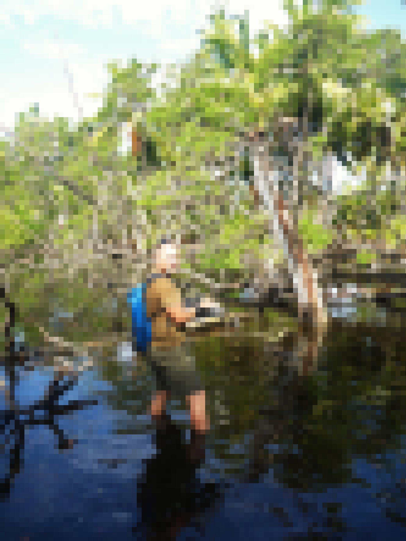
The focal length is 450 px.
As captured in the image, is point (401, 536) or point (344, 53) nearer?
point (401, 536)

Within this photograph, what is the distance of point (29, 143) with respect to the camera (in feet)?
81.3

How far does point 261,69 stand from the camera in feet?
57.8

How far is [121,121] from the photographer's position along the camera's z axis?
81.0 ft

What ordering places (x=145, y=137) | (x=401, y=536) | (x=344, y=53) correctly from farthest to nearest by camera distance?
1. (x=145, y=137)
2. (x=344, y=53)
3. (x=401, y=536)

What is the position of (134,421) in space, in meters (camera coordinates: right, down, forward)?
(-0.81, 1.80, 5.41)

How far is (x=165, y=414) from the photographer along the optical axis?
552cm

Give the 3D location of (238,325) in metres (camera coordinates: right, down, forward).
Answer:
(0.92, 1.42, 11.71)

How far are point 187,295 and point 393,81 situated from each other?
42.2ft

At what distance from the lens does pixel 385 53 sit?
1931 cm

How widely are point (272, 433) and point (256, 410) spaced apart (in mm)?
663

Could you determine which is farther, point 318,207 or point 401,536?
point 318,207

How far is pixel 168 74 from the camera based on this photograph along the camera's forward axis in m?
21.3

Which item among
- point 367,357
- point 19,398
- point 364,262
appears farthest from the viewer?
point 364,262

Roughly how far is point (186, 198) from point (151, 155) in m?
5.74

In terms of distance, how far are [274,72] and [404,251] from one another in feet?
26.6

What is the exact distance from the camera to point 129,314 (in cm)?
1249

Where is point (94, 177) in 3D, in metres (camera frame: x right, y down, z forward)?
(-4.77, -4.09, 19.98)

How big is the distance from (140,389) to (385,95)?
43.4 ft

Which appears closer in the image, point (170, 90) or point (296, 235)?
point (296, 235)

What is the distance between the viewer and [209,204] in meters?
17.0

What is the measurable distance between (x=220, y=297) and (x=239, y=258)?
63.9 inches

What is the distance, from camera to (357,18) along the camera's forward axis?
1873 centimetres
